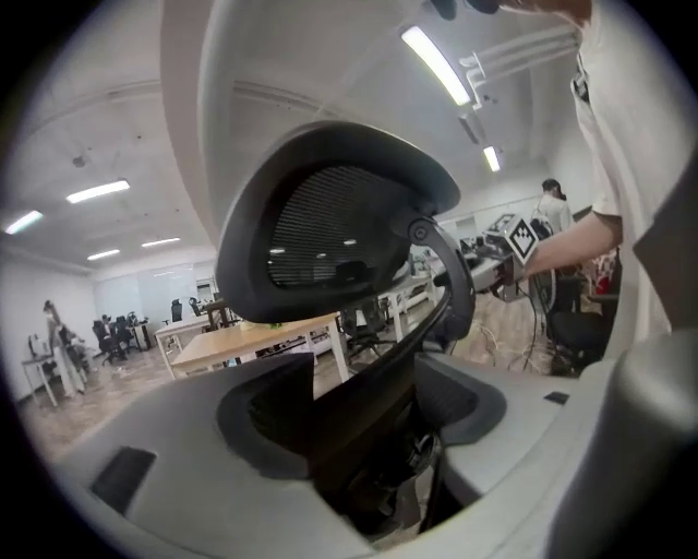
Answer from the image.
Prompt: Give the depth of point (358, 319) relative to the camera. Give it in feet. Roughly is fine.
Response: 6 ft

